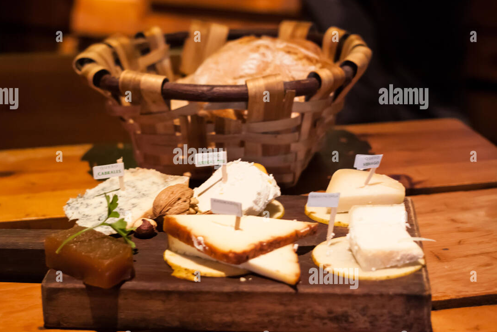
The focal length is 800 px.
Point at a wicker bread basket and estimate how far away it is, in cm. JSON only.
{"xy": [195, 121], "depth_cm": 63.7}
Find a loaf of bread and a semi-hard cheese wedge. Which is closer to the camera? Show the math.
Loaf of bread: pixel (257, 61), depth ≈ 68.3 cm
Semi-hard cheese wedge: pixel (235, 239), depth ≈ 54.0 cm
Depths: 54.0 < 68.3
Closer: semi-hard cheese wedge
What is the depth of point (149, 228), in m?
0.585
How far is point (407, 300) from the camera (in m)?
0.516
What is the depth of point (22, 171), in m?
0.767
